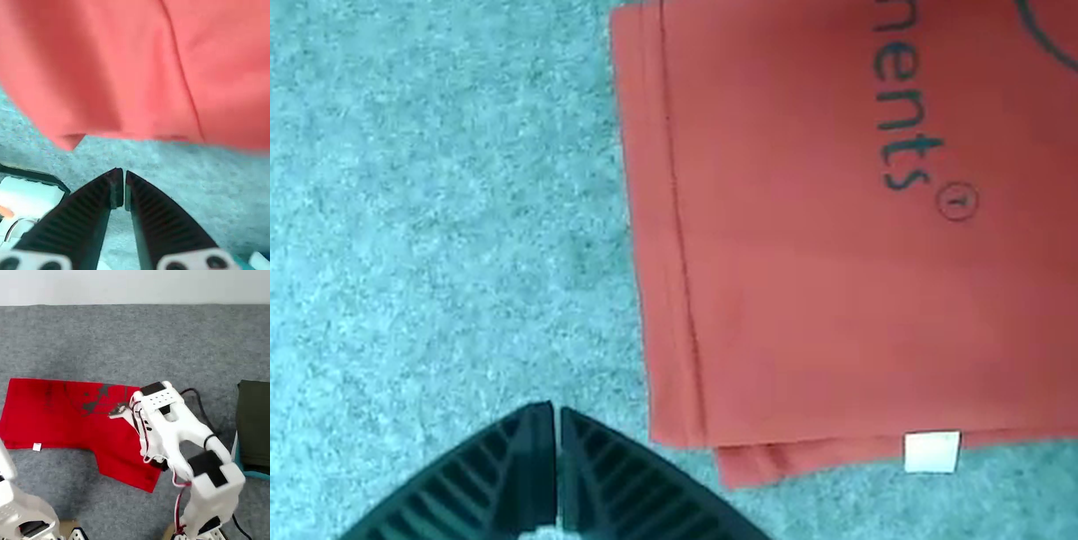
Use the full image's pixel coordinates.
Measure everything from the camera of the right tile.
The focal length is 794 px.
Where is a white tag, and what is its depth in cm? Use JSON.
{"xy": [932, 453], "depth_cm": 22.7}
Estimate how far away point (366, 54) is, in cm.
28.3
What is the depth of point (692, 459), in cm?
26.5
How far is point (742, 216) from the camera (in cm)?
22.1
